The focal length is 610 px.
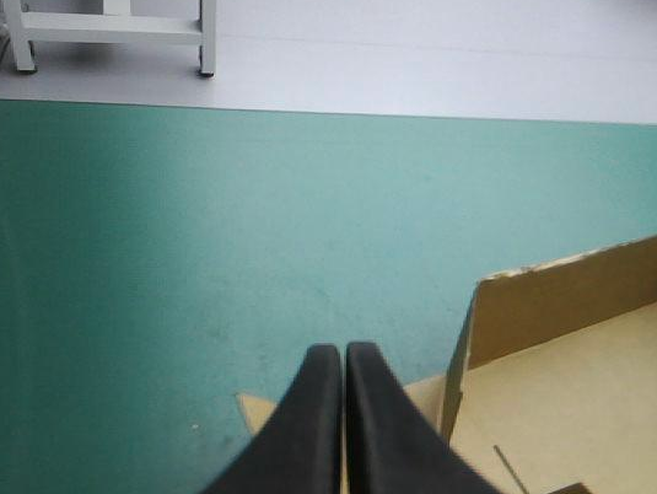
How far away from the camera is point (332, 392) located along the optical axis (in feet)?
0.316

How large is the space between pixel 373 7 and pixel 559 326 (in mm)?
2450

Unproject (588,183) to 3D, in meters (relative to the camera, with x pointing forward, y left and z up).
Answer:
(0.670, -0.288, 0.070)

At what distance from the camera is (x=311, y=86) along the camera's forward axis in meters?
2.146

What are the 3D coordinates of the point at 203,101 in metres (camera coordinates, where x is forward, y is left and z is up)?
(1.994, 0.411, 0.480)

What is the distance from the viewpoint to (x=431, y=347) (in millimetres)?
480

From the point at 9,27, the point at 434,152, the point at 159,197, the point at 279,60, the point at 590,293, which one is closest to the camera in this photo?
the point at 590,293

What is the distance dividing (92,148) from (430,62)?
2.031 metres

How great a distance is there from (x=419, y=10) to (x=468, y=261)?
2.421 m

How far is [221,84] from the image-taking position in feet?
6.807

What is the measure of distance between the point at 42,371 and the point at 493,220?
0.414 m

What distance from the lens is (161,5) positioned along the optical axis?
2390mm

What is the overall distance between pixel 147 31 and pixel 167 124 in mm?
1594

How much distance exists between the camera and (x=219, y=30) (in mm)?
2315

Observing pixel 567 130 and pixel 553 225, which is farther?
pixel 567 130

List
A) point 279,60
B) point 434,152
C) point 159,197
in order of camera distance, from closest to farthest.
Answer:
point 159,197 → point 434,152 → point 279,60

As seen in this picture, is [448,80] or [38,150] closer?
[38,150]

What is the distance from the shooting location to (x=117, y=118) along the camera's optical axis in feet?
2.025

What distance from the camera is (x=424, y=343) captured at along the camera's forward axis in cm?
48.2

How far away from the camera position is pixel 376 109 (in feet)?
6.925

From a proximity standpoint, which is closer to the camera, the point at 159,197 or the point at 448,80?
the point at 159,197

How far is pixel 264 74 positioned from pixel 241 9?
477 millimetres

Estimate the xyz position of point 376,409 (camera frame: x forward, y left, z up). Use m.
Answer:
(0.090, -0.007, -0.024)
